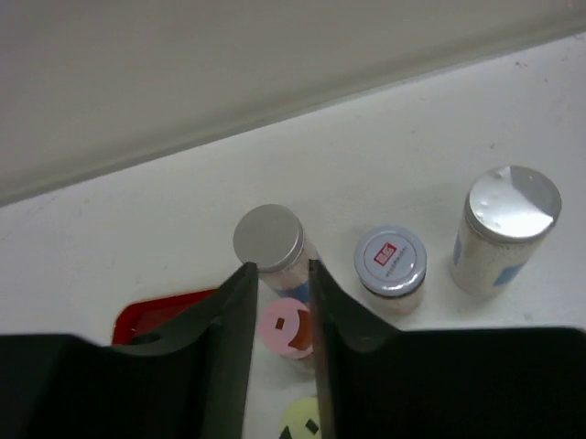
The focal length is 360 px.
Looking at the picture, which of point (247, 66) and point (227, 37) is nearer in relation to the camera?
point (227, 37)

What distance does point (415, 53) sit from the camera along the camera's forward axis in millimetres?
498

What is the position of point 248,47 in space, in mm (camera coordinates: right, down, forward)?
(-59, -226, 461)

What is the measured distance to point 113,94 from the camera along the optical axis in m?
0.502

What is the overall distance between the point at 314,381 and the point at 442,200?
250 millimetres

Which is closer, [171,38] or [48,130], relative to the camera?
[171,38]

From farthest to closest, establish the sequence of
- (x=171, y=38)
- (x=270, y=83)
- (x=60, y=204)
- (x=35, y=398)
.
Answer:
(x=60, y=204), (x=270, y=83), (x=171, y=38), (x=35, y=398)

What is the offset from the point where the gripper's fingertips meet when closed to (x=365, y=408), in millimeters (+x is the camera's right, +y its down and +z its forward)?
(14, 4, -104)

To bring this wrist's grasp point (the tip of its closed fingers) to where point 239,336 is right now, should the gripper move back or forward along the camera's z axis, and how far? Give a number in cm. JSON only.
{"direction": "back", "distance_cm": 4.7}

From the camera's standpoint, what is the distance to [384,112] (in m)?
0.507

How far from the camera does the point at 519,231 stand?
239 millimetres

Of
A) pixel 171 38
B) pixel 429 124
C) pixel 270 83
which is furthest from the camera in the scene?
pixel 270 83

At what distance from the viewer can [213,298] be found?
0.334ft

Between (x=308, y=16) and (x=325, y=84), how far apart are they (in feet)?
0.364

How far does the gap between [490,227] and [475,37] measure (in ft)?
1.205

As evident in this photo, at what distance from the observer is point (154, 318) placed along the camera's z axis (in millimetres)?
456

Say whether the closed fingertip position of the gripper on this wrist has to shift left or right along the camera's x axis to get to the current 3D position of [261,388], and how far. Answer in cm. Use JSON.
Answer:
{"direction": "left", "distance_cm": 3.1}

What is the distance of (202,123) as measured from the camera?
0.572 metres

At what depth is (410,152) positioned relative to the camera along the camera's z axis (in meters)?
0.464

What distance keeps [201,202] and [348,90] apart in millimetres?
275

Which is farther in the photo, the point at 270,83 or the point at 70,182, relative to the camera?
the point at 70,182

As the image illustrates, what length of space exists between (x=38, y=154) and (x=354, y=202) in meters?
0.526

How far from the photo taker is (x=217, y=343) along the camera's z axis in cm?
7.6

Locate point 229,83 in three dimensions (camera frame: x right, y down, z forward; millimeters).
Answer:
(-93, -198, 510)

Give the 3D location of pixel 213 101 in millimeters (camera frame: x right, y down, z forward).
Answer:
(-121, -181, 538)

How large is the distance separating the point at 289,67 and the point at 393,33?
143 millimetres

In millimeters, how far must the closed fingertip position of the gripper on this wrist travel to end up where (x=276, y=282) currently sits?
159
